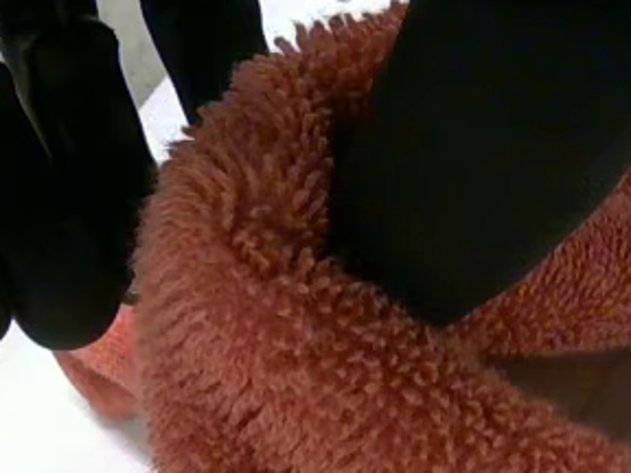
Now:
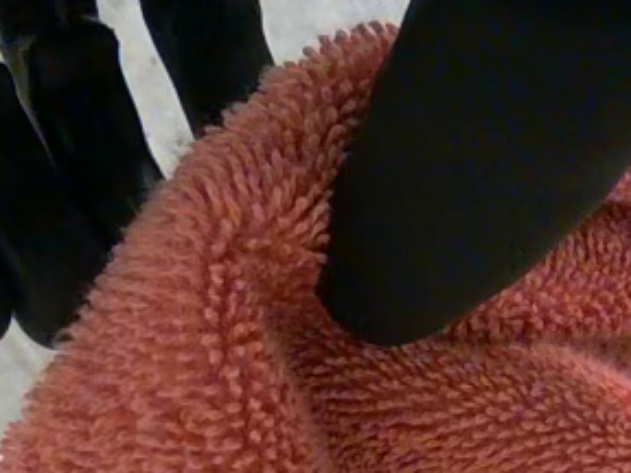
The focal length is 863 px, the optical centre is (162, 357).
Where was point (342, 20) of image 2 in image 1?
out of view
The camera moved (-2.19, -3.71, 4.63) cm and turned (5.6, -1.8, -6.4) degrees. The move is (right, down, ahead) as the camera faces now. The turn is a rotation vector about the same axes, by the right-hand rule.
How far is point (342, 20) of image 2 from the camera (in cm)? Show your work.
In image 1: out of view, so can't triangulate
Estimated depth: about 79.2 cm
